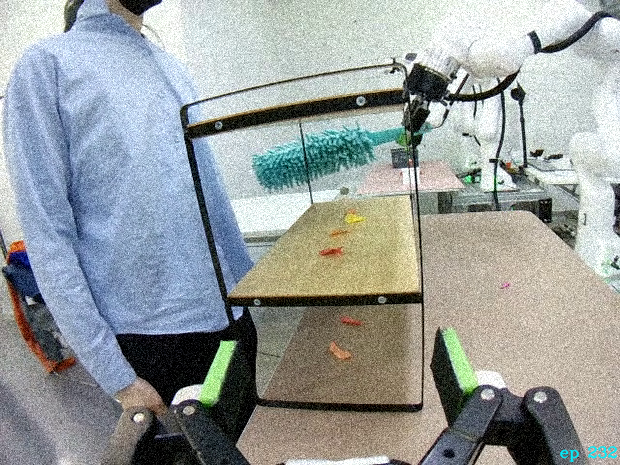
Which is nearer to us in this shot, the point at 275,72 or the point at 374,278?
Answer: The point at 374,278
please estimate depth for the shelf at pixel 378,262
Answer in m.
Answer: About 0.388 m
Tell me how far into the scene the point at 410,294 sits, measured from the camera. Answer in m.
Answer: About 0.317 m
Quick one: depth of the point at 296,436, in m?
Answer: About 0.362 m
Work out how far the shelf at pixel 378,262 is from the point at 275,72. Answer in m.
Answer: About 3.244 m
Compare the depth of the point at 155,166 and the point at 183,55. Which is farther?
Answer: The point at 183,55
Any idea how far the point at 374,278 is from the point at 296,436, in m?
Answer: About 0.202 m
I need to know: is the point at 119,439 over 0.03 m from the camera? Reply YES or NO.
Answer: YES
